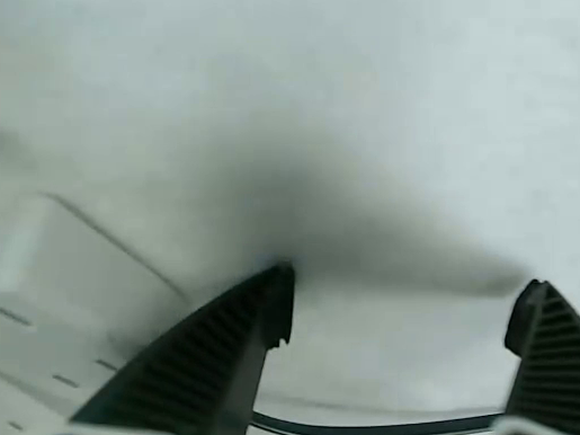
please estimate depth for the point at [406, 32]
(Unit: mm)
Its depth is about 85 mm.

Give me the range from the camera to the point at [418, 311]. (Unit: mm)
145 mm or so.

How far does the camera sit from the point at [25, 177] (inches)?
4.4 in.

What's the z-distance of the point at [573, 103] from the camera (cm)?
Depth: 9.4 cm.

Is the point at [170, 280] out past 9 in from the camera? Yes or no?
no

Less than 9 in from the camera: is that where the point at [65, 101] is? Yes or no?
yes

